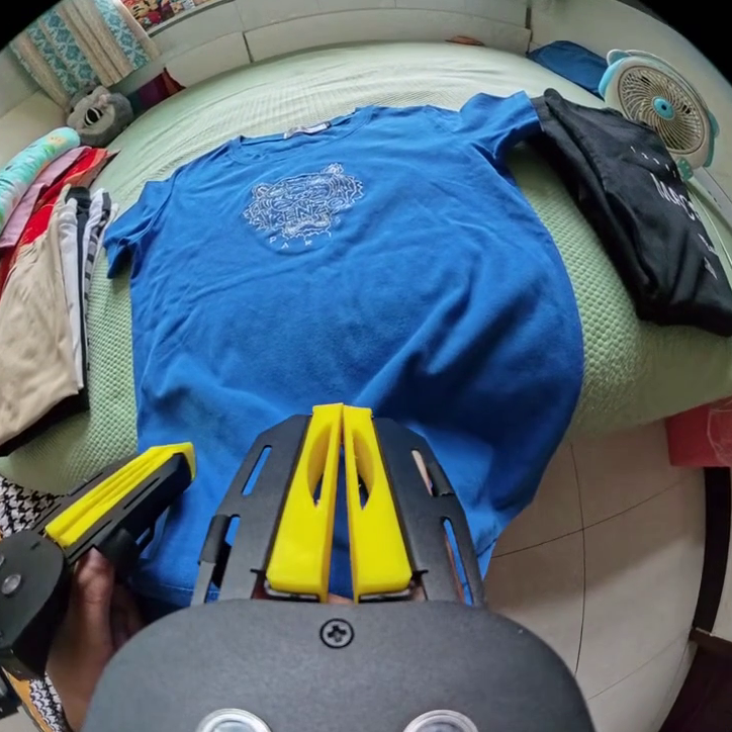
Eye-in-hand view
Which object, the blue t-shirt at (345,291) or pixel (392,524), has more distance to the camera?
It's the blue t-shirt at (345,291).
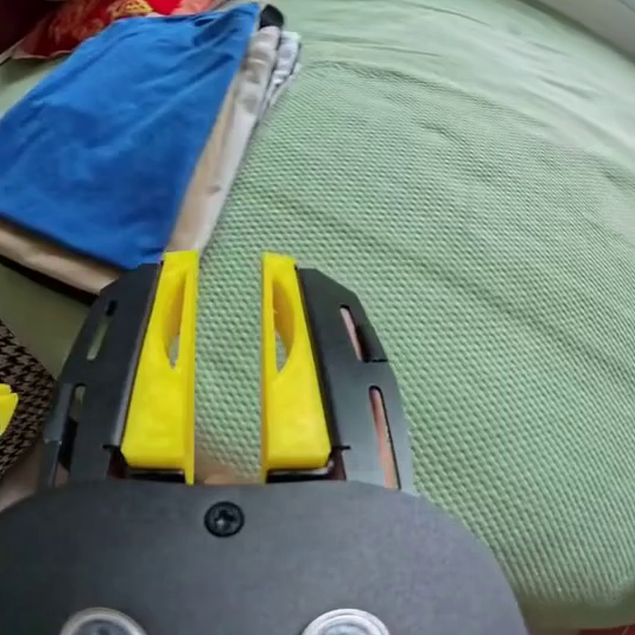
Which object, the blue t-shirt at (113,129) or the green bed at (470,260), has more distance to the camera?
It's the green bed.
